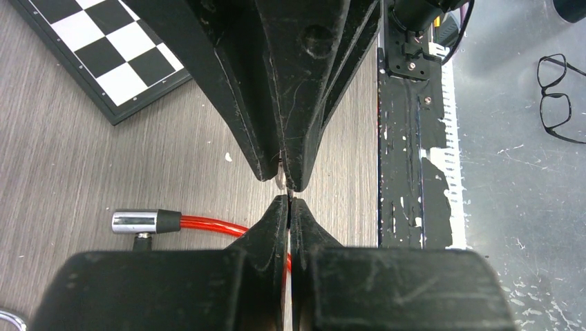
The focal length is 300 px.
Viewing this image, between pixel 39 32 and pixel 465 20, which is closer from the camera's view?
pixel 39 32

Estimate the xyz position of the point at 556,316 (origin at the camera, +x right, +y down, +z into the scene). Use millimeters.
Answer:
(365, 209, 410)

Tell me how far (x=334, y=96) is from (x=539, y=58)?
59.5cm

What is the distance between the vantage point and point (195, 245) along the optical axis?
31.2cm

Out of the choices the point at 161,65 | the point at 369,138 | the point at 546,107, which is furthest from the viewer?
the point at 546,107

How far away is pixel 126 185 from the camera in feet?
1.006

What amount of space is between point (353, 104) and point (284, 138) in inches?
12.48

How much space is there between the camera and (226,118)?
104mm

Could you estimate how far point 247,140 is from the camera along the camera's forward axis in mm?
111

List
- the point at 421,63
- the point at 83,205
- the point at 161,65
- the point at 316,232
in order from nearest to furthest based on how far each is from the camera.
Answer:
the point at 316,232 → the point at 83,205 → the point at 161,65 → the point at 421,63

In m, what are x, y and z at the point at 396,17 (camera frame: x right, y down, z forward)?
(0.152, -0.220, 0.437)

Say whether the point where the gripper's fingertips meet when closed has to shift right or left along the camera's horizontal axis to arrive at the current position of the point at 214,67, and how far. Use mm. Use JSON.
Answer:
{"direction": "left", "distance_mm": 19}

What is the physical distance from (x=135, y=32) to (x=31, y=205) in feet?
0.663

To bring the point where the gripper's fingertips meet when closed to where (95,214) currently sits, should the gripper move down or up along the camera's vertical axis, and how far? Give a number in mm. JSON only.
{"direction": "down", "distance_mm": 29}

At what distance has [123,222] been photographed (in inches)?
11.01

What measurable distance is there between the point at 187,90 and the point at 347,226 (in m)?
0.248

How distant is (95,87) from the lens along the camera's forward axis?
0.299 m

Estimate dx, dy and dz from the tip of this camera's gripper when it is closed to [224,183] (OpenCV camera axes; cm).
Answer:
(-7.3, 0.1, 18.4)

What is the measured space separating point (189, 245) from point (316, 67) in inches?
11.12

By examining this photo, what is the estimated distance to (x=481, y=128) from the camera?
1.476 feet

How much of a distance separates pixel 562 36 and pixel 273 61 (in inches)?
28.39

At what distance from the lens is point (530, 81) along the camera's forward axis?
501 millimetres

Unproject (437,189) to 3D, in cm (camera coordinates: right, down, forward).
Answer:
(19.5, 3.2, 40.3)

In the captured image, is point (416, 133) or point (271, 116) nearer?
point (271, 116)

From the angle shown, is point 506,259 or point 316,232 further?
point 506,259

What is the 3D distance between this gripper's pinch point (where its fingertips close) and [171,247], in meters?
0.208

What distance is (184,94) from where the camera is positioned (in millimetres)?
343
